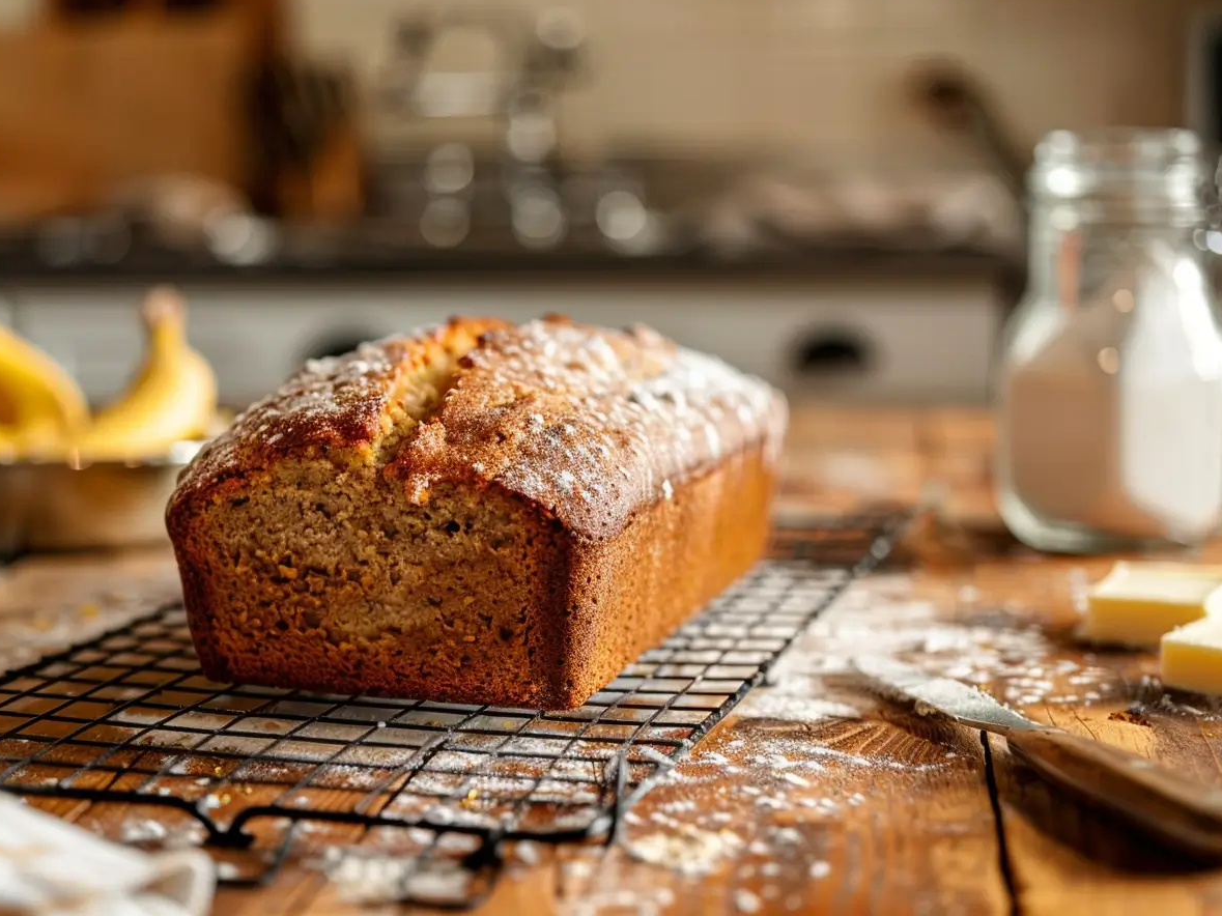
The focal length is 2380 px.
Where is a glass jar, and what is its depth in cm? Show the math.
Position in the image: (1116, 351)
Edges: (1116, 547), (1120, 130)
Size in the image = sqrt((1120 - 1116)^2 + (547 - 130)^2) = 417 px
Actual size: about 17.2 cm
Depth = focal length * actual size / size in the image = 2380 * 17.2 / 417 = 98.2 cm
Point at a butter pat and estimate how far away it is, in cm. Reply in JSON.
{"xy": [1161, 600], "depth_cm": 84.7}
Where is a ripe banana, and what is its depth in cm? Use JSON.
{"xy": [2, 371], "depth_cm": 102.0}
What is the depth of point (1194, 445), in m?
0.973
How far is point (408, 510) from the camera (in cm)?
78.4
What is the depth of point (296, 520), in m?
0.799
